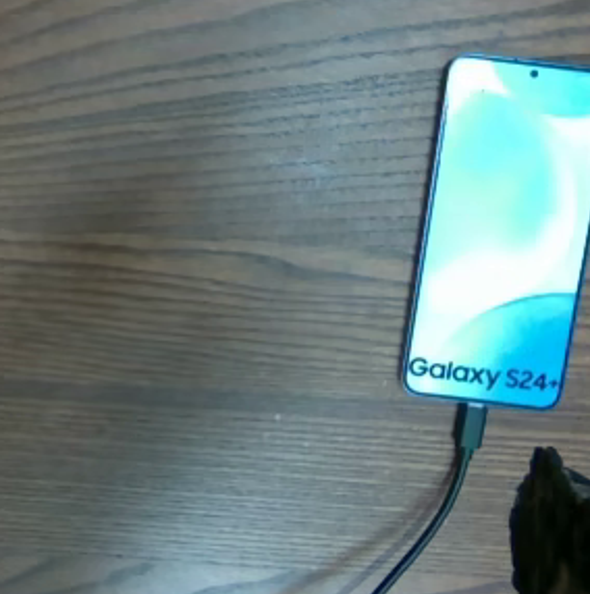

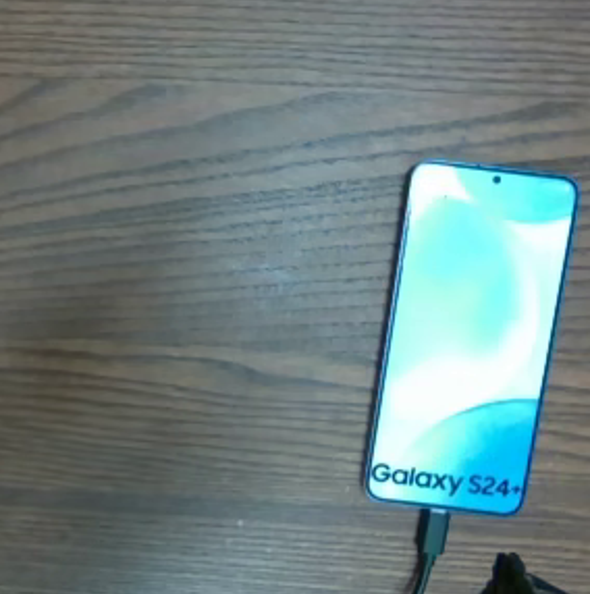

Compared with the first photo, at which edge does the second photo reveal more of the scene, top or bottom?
Top
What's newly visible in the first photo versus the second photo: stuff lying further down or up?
Down
